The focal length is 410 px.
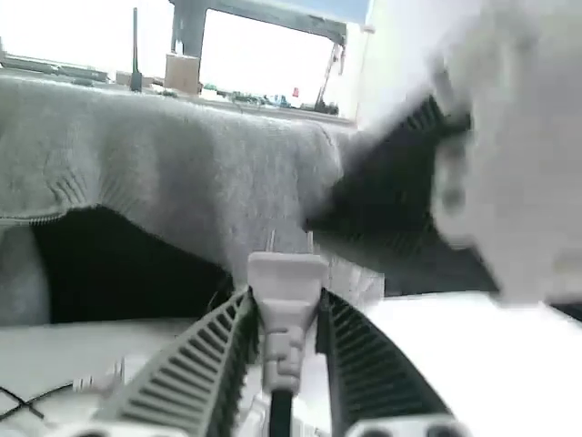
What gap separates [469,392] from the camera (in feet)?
1.380

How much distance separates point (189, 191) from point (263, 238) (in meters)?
0.081

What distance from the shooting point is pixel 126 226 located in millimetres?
426

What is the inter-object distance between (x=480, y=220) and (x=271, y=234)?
294 mm

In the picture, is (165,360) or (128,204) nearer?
(165,360)

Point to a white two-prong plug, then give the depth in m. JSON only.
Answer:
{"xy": [285, 281], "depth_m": 0.121}

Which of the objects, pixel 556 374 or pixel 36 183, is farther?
pixel 556 374

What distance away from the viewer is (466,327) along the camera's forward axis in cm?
54.3

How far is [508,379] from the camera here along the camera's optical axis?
17.91 inches

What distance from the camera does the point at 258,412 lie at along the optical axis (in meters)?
0.325

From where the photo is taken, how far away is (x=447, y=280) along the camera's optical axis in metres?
0.116

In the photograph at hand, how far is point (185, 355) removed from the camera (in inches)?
3.81

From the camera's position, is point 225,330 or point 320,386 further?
point 320,386

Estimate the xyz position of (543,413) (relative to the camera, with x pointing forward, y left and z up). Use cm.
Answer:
(41.2, -26.1, -20.0)

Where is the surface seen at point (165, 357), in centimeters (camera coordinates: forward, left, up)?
(9.6, 2.8, -3.3)

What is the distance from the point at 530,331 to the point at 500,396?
0.181 metres

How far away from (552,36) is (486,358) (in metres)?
0.489

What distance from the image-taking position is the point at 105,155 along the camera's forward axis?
0.359m
